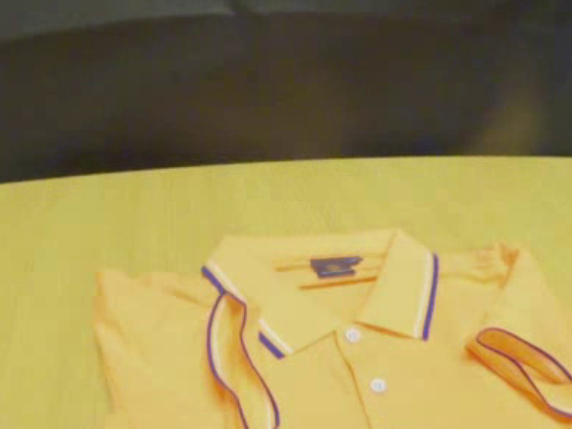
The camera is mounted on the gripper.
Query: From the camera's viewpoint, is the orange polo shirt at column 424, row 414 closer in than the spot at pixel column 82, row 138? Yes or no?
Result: Yes
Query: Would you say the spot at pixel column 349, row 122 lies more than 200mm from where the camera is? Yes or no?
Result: Yes
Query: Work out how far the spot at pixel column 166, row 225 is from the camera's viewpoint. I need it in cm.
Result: About 40.0cm
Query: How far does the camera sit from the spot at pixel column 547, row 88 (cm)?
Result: About 52.9cm
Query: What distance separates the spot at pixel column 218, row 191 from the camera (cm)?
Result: About 45.6cm
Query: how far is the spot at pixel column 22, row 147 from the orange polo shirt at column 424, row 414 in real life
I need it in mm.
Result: About 539mm
